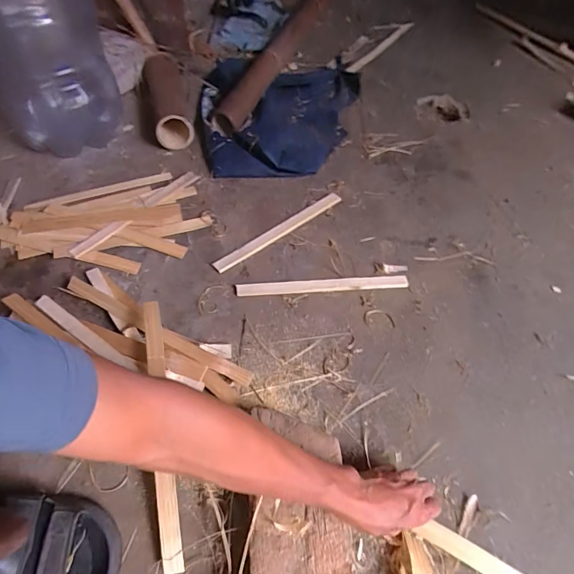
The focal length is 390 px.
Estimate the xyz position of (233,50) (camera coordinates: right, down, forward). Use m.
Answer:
(-0.152, -0.652, 1.117)

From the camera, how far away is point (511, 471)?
0.53 m

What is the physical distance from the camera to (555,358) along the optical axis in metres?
0.64

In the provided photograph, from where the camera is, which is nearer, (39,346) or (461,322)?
(39,346)

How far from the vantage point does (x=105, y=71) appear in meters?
0.96

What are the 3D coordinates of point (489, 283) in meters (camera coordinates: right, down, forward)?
(0.360, -0.004, 0.725)

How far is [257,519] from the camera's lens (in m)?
0.43

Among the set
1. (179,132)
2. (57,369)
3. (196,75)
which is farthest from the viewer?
(196,75)

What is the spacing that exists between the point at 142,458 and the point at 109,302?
405 mm

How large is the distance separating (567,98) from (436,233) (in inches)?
24.08

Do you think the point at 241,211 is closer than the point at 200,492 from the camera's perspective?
No

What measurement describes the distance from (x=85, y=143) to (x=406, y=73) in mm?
844

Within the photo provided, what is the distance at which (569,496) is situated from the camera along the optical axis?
1.711ft

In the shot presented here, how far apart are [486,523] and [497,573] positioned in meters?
0.05

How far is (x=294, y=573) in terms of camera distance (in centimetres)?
40.7

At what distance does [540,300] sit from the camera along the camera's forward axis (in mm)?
709

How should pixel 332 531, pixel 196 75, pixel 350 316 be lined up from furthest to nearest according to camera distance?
pixel 196 75 → pixel 350 316 → pixel 332 531

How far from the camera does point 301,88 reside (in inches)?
40.05

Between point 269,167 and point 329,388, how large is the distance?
49.4 centimetres

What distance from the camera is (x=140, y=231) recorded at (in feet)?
2.42

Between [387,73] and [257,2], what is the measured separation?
473 millimetres

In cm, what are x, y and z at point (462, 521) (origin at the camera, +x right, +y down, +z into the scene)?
(22.4, 30.2, 49.2)

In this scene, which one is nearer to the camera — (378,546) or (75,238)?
(378,546)
